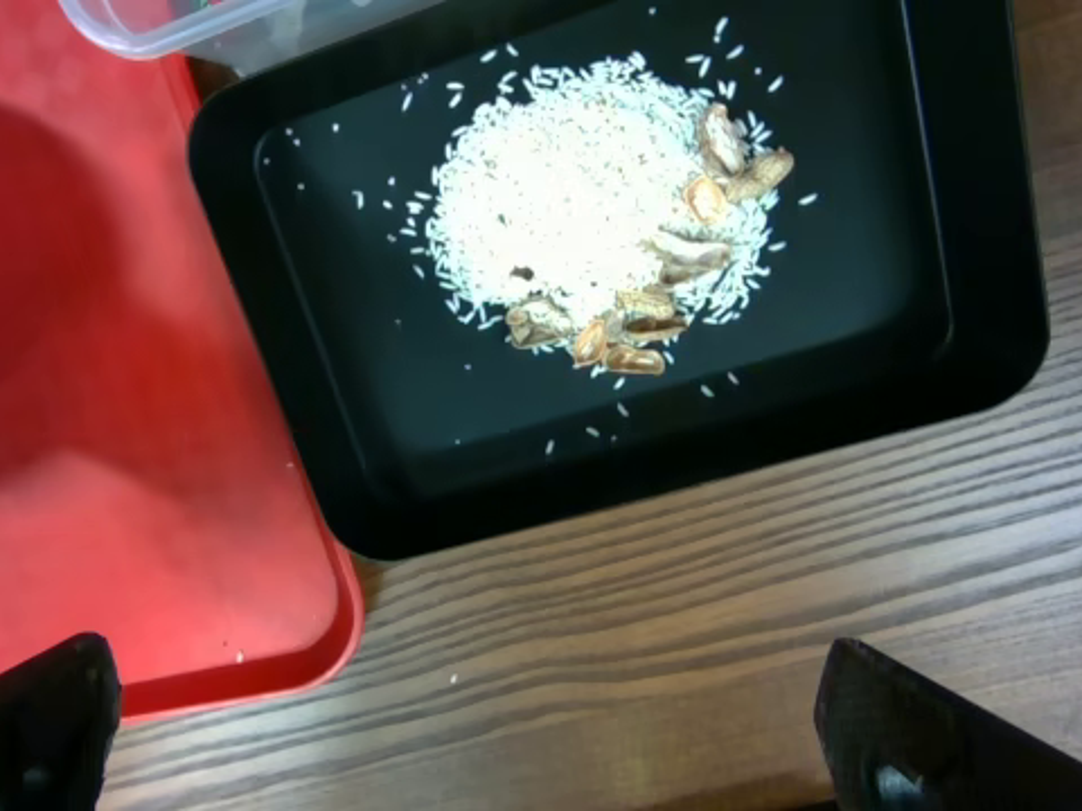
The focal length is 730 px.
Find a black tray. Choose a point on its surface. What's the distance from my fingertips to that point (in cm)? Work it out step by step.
Where the fingertips would meet: pixel (464, 672), depth ≈ 9.5 cm
Black tray: pixel (887, 339), depth ≈ 28.8 cm
Ahead = object depth − fingertip depth = 28.8 − 9.5 = 19.3 cm
Right of the fingertips ≈ 16.7 cm
Down from the fingertips ≈ -6.1 cm
Distance = √(ahead² + right² + down²) = √(19.3² + 16.7² + (-6.1)²) = 26.2 cm
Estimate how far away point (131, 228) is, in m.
0.304
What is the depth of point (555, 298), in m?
0.292
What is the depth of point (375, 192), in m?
0.291
